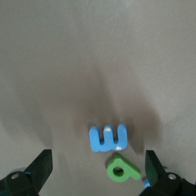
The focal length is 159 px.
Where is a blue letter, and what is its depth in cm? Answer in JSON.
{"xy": [107, 138], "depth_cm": 15.3}
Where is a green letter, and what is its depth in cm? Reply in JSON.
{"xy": [123, 168], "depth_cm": 15.7}
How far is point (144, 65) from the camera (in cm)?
14.5
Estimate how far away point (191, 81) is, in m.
0.14
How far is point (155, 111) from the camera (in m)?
0.15
